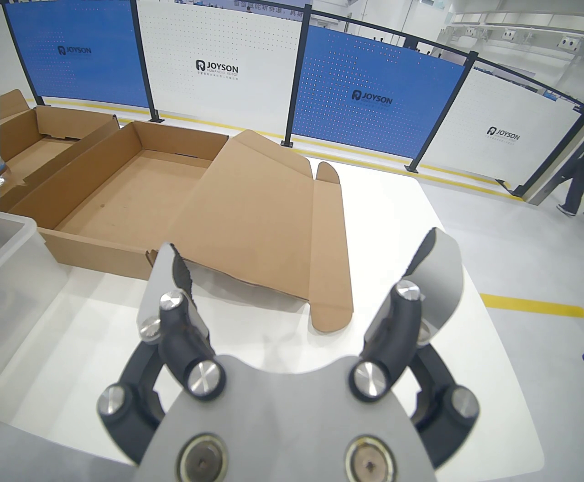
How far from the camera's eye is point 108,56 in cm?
194.9

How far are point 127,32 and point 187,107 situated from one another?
784 millimetres

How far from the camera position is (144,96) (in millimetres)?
2229

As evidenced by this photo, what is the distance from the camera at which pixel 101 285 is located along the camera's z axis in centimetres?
27.3

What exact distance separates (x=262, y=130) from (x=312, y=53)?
88.1 centimetres

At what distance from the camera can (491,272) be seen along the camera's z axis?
1.507 meters

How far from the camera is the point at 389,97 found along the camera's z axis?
2.035 m

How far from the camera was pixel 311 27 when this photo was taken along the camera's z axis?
1.727 metres

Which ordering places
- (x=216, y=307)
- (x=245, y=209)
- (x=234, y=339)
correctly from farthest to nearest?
(x=245, y=209)
(x=216, y=307)
(x=234, y=339)

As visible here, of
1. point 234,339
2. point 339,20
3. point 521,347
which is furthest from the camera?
point 339,20

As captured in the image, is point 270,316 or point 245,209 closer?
point 270,316

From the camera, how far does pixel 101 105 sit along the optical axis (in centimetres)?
233.9

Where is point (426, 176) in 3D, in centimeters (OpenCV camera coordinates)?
(148.8, -60.9, 237.3)

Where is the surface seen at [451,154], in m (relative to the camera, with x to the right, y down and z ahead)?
(1.754, -0.853, 2.335)

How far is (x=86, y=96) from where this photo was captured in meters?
2.240

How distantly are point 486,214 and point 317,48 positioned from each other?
7.196 ft

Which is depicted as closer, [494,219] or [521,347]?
[521,347]

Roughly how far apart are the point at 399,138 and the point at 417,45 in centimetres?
81.6

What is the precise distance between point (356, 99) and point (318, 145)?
1.975 feet

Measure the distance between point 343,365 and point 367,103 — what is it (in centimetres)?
251.9

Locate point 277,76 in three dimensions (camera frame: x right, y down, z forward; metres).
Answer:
(-0.135, -1.462, 2.020)

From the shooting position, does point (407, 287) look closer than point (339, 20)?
Yes

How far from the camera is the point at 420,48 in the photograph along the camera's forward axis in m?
1.804
